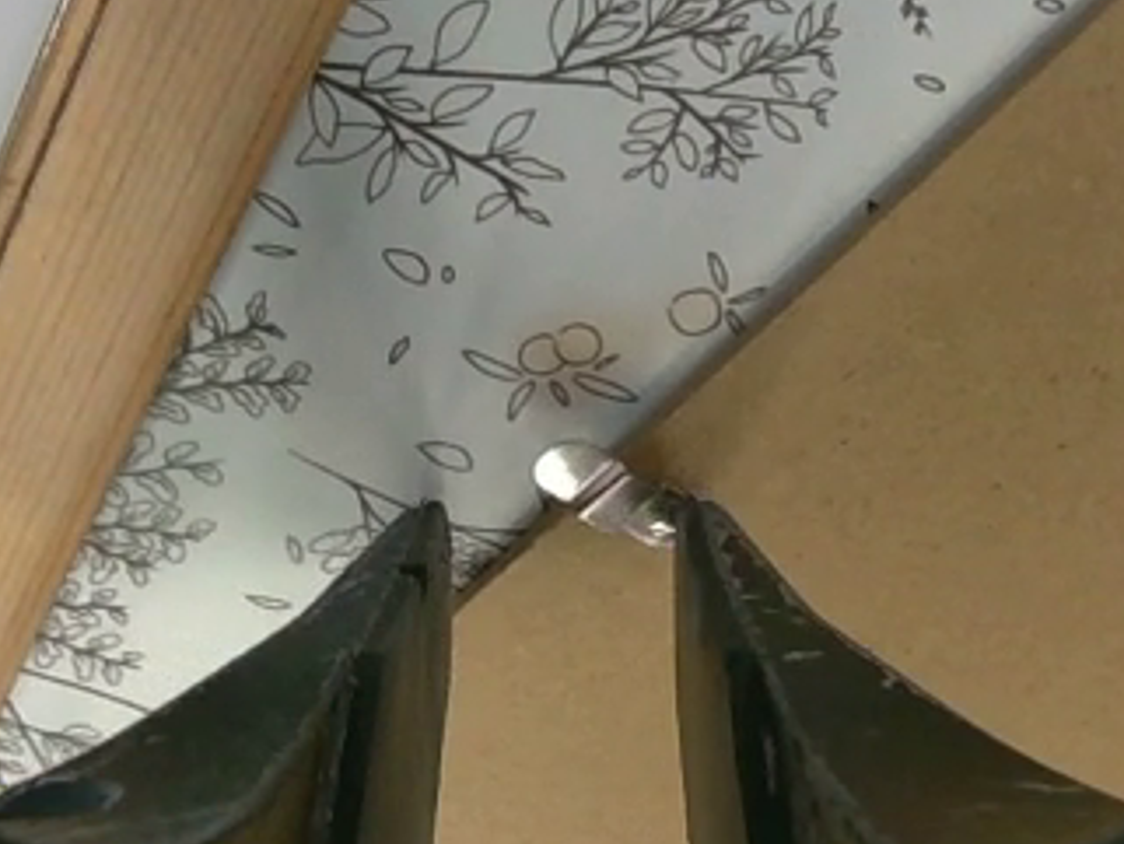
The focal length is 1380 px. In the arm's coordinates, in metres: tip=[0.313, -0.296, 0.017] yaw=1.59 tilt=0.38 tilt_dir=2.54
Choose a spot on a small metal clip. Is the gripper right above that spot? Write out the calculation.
Small metal clip: pixel (572, 471)
Going straight down, the gripper lands at: (546, 523)
Error right in the image ≈ 0.003 m
Error up in the image ≈ 0.006 m
Image right, in the arm's axes = (cos(yaw), sin(yaw)) = (cos(1.59), sin(1.59)) = (-0.019, 1.000)
Image up, in the arm's axes = (-sin(yaw), cos(yaw)) = (-1.000, -0.019)
Move = error right * image right + error up * image up = 0.003 * (-0.019, 1.000) + 0.006 * (-1.000, -0.019) = (-0.006, 0.003) m
New position = tip + move = (0.313, -0.296) + (-0.006, 0.003) = (0.307, -0.293) m
Length of the move = sqrt((-0.006)^2 + 0.003^2) = 0.007 m
Lined up (within 0.02 m)? 0.007 < 0.02, so yes
